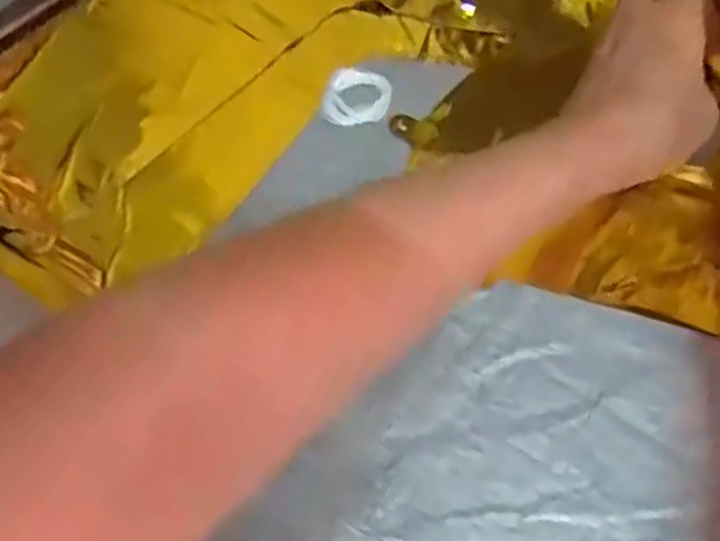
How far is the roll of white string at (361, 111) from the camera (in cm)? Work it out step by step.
Edges: (322, 98), (391, 98)
Actual size ≈ 4.0 cm
Size in pixels = 391 - 322 = 69 px
Focal length ≈ 760 px
Distance from the camera = focal length * actual size / size in pixels = 760 * 4.0 / 69 = 44.1 cm
